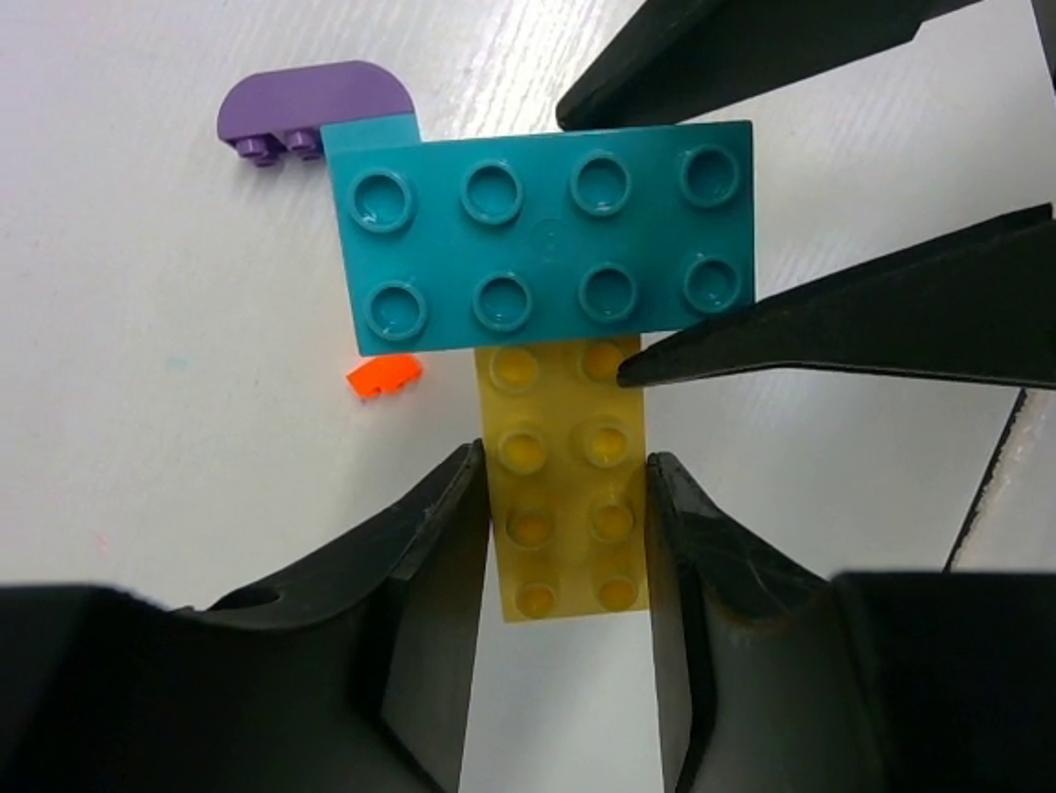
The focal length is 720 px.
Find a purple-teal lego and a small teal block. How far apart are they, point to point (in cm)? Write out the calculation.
Purple-teal lego: at (276, 113), depth ≈ 23.0 cm
Small teal block: at (608, 232), depth ≈ 10.8 cm
Difference across the image ≈ 12.3 cm
Depth difference = 23.0 − 10.8 = 12.2 cm
Total distance = √(difference across the image² + depth difference²) = √(12.3² + 12.2²) = 17.3 cm
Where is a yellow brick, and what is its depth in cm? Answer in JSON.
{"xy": [562, 429], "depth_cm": 13.5}
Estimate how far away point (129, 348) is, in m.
0.256
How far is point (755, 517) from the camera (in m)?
0.304
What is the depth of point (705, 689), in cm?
6.6
